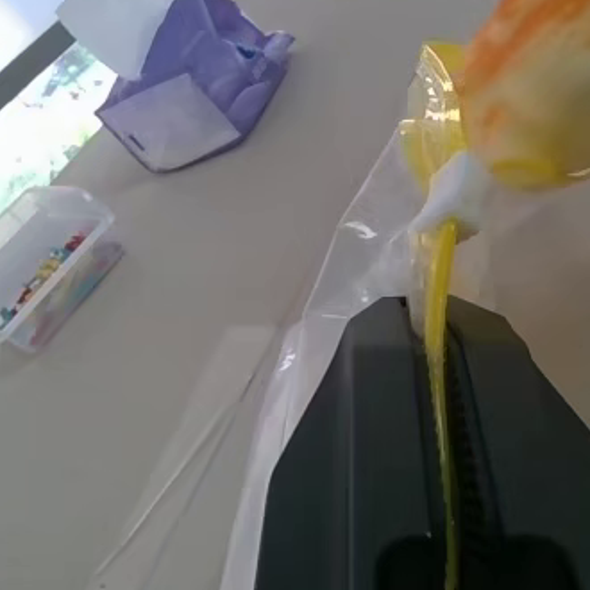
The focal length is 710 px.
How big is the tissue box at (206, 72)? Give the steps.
Physical span ≈ 12.4 cm
Endpoints: (143, 163), (245, 18)
Span in the image = sqrt((245 - 143)^2 + (163 - 18)^2) = 177 px
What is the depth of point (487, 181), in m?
0.11
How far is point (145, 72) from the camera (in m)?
0.45
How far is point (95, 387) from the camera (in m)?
0.35
